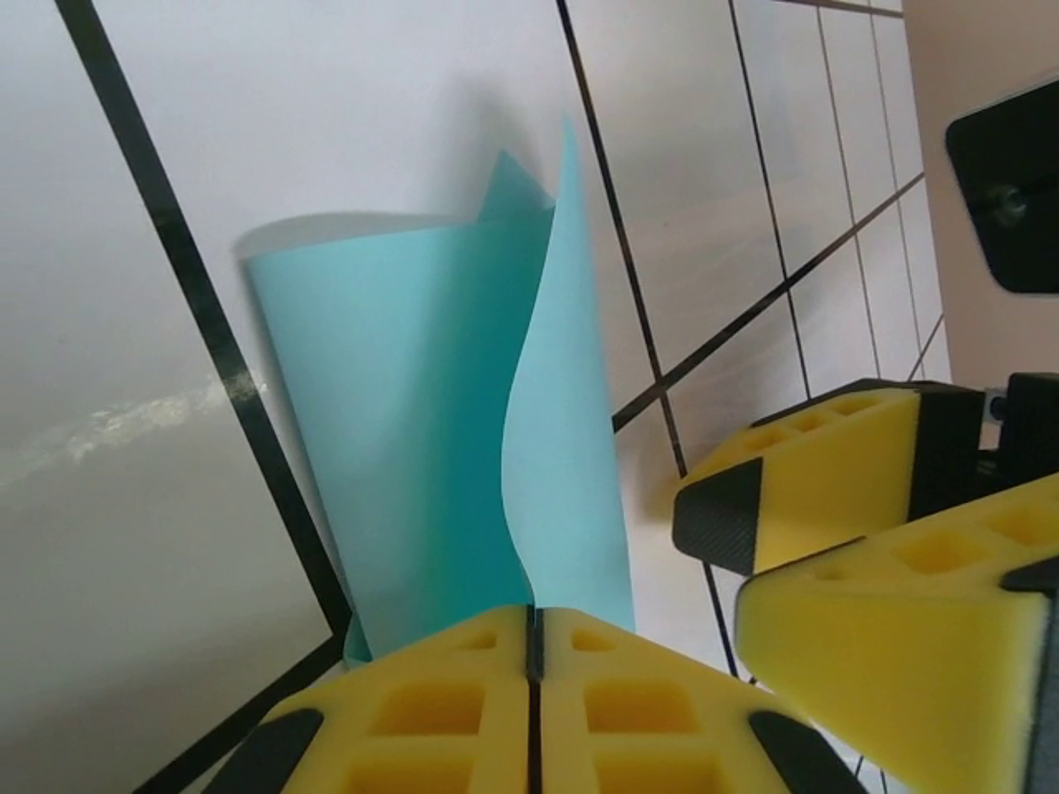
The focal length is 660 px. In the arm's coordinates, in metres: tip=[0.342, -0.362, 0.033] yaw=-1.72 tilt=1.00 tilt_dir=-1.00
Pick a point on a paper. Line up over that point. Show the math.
Paper: at (414, 414)
Where the gripper would land: (443, 620)
Gap right in the image ≈ -0.008 m
Gap up in the image ≈ 0.033 m
Image right, in the arm's axes = (cos(yaw), sin(yaw)) = (cos(-1.72), sin(-1.72)) = (-0.149, -0.989)
Image up, in the arm's axes = (-sin(yaw), cos(yaw)) = (0.989, -0.149)
Move = gap right × image right + gap up × image up = -0.008 × (-0.149, -0.989) + 0.033 × (0.989, -0.149) = (0.034, 0.003) m
Goal = tip + move = (0.342, -0.362) + (0.034, 0.003) = (0.376, -0.359) m
Length of the move = √(0.034² + 0.003²) = 0.034 m
Lined up to begin with (within 0.02 m)? 0.034 ≥ 0.02, so no
